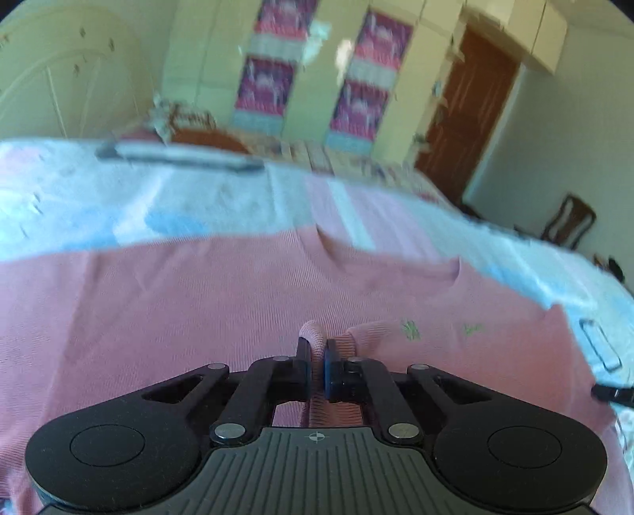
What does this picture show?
It shows a black two-fingered gripper handling a pink garment laid out on a bed in a bedroom.
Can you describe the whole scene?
A pink long-sleeved top is spread out on a bed with a pale blue patterned cover, and a black gripper reaches in from the bottom of the view. Behind it are a cream headboard, light-coloured cupboards with purple patterned hangings, a brown door and a dark chair.
In the actual world, the neckline at (380,258) is how far from the spot at (434,339)? Report lengths in inches. Tell me briefly.
Around 3.9 in.
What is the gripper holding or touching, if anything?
It is gripping a fold of the pink top, which looks like the end of a sleeve.
